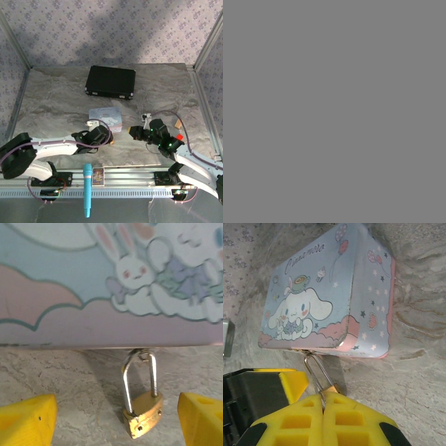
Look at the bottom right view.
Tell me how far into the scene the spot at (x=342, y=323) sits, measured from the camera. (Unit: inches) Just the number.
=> 5.9
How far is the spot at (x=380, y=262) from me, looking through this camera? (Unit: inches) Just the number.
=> 7.5
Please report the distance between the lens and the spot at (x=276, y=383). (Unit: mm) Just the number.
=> 165
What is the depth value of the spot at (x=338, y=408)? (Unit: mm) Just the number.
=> 74
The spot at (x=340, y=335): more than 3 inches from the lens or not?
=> yes
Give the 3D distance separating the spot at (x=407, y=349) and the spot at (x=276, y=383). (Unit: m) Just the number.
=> 0.131
